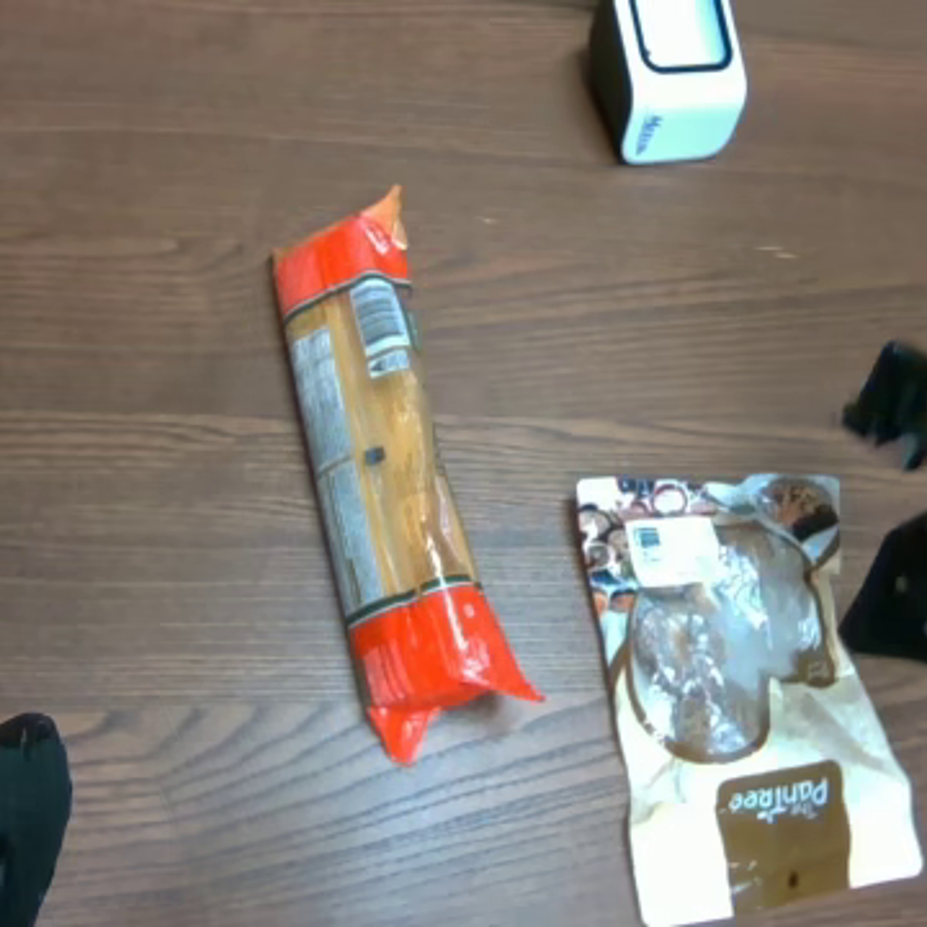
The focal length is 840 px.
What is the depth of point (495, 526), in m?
0.48
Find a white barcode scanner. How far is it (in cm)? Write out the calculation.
Position in the image: (670, 75)
Edges: (593, 82), (745, 82)
Size in pixels = 745 − 593 = 152 px
Physical size ≈ 10.7 cm
Depth = focal length × physical size ÷ size in pixels = 840 × 10.7 ÷ 152 = 59.1 cm
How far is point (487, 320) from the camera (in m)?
0.53
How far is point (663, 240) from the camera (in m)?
0.59
